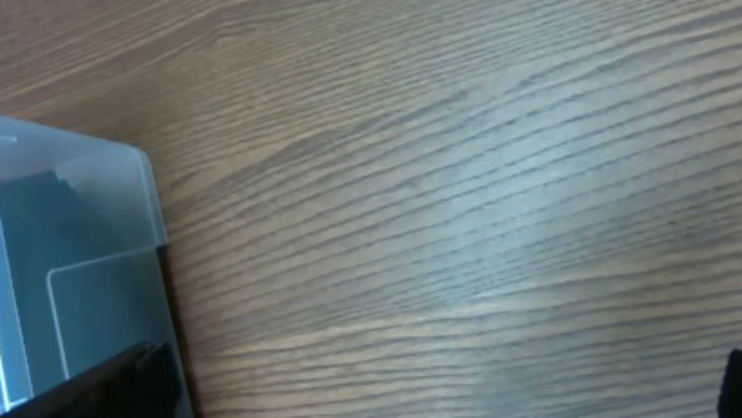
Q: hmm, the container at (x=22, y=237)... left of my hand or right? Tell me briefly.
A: Left, as far as I can tell.
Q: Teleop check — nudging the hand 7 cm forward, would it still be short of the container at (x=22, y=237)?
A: yes
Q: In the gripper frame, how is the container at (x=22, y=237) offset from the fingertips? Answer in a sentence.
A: The gripper should go 20.7 cm left, 8.0 cm down and 16.7 cm forward.
